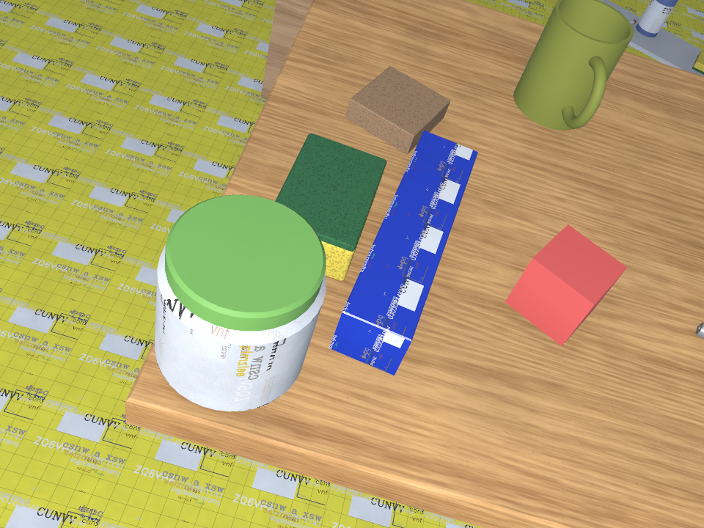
**Say the depth of the sponge at (333, 196). (Unit: cm) Tell me briefly.**
50.0cm from the camera.

**For the box at (405, 256) and the mug at (572, 64), which is farther from the camera? Tell me briefly.**
That would be the mug.

**the depth at the surface at (515, 32) (cm)? Tell me briefly.**
It's 76.0cm away.

**Let me check the distance from the sponge at (333, 196) to the box at (405, 256). (Unit: cm) Tell me briefly.**
About 6.6cm.

**distance camera the surface at (676, 242)
(Unit: cm) Tell me briefly.**
Looks like 60.7cm.

